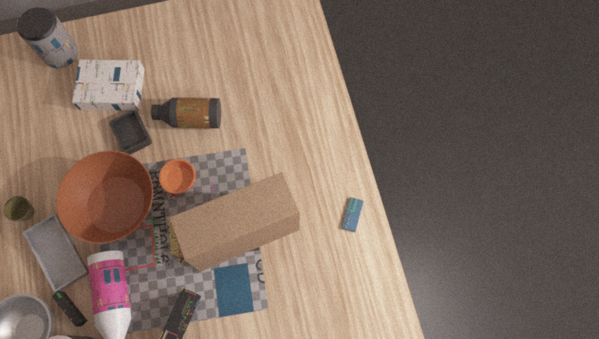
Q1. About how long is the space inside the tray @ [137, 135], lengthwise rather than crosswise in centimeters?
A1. 6.6

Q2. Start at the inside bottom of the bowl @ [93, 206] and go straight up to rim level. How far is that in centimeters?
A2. 5.8

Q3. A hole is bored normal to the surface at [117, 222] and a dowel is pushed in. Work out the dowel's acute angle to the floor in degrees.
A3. 90

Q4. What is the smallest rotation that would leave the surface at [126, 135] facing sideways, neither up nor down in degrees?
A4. 90

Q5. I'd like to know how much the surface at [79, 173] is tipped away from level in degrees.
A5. 65

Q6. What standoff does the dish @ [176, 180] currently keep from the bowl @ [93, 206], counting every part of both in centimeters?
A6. 2.4

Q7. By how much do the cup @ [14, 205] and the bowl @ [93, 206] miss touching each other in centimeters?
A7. 6.6

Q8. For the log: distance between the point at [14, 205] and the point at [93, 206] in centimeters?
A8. 14.3

